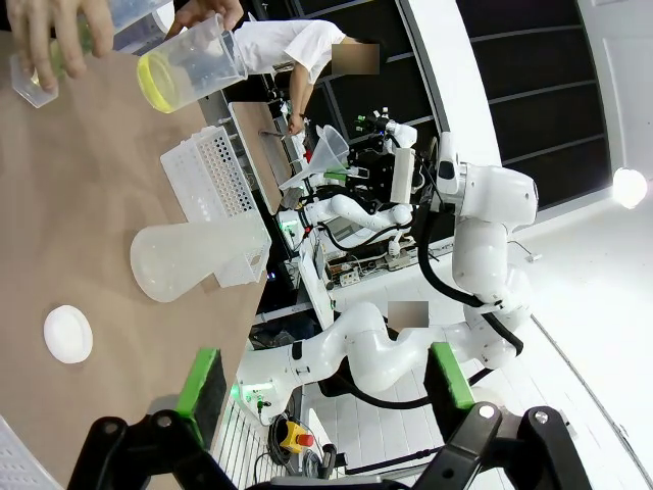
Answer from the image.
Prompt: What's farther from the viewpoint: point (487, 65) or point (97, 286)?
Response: point (487, 65)

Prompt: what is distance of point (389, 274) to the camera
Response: 4.97 meters

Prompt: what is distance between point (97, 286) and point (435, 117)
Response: 4.71 meters

